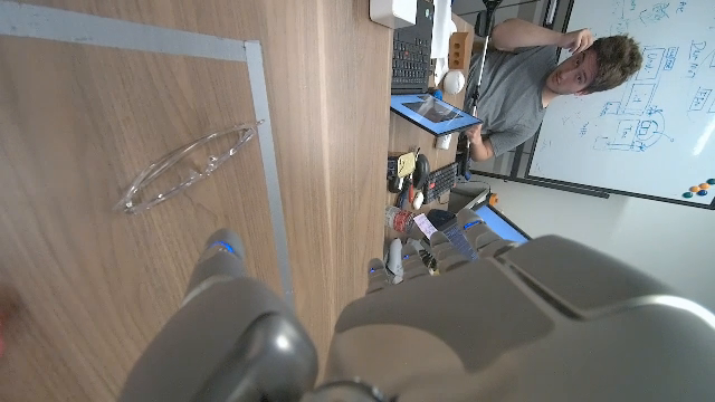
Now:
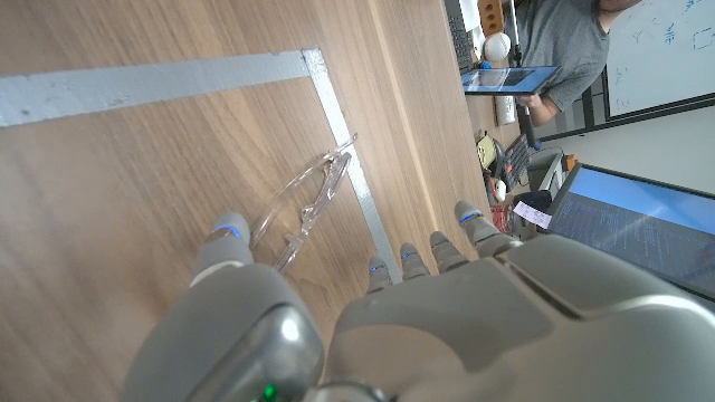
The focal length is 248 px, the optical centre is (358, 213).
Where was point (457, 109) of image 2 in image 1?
[378, 125]
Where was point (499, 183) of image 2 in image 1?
[419, 194]
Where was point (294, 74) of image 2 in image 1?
[232, 57]
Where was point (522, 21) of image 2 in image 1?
[489, 67]
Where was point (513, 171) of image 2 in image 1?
[435, 189]
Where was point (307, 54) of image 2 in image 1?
[248, 45]
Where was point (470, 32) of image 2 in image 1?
[435, 60]
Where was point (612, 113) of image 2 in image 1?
[530, 173]
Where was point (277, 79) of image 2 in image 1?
[216, 57]
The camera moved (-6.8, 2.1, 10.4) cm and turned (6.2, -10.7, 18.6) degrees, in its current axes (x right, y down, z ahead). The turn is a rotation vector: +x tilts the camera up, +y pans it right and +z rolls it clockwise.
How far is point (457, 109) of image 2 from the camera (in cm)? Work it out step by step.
Match in image 1: (378, 125)
Lens distortion: small, but non-square pixels can throw off triangulation
Estimated depth ≈ 37.6 cm
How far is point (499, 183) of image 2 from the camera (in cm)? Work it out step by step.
Match in image 1: (419, 194)
Lens distortion: small
With the camera's turn undone = (419, 194) rotated by (-6.2, 10.7, -18.6) degrees = (464, 193)
Parallax in x = 464 - 499 = -35 px
Pixels from centre = 464 - 358 = 106 px
Depth = (focal length * move right - pixels from centre * move ahead) / parallax = (248 * (-6.8) - 106 * 10.4) / (-35) = (-1686.4 - 1102.4) / (-35) = -2788.8 / (-35) = 79.7 cm
